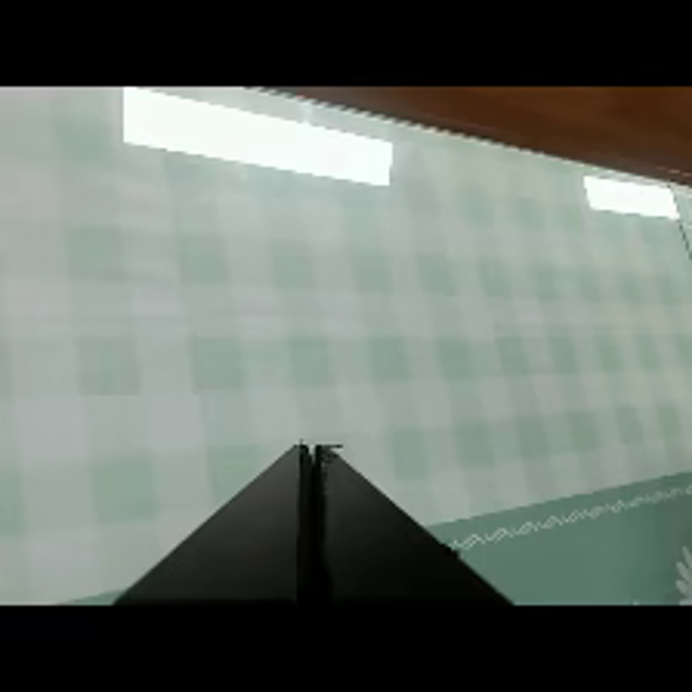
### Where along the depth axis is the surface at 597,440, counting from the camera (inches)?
28.2 inches.

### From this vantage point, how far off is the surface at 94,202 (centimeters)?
48.4 centimeters.

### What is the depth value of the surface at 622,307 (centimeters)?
80.7 centimeters.

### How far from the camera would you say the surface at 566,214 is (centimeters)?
79.2 centimeters.

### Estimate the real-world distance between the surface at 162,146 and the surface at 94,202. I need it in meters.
0.073 meters.

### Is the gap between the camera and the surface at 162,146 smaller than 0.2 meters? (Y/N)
N.

